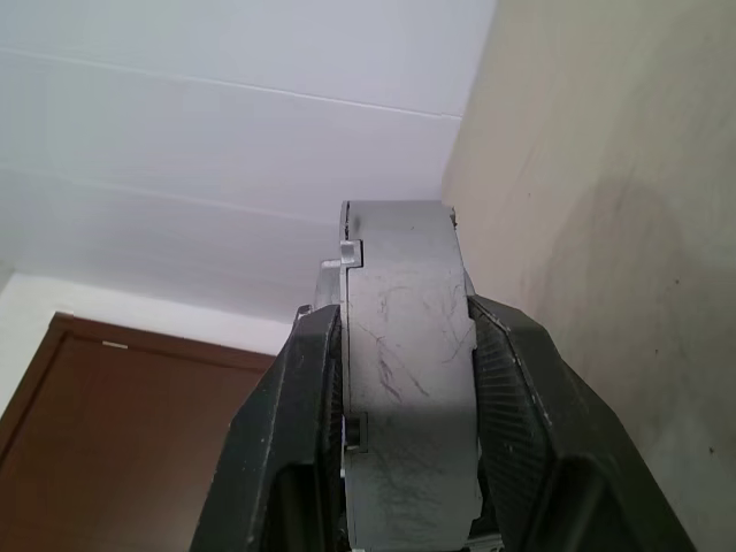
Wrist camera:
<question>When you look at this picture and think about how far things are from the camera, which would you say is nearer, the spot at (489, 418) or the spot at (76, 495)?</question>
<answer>the spot at (489, 418)</answer>
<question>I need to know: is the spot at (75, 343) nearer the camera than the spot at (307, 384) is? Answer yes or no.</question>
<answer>no</answer>
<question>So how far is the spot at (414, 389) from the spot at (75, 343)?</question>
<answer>115.0 cm</answer>
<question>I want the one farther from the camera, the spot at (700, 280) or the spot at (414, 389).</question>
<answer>the spot at (700, 280)</answer>
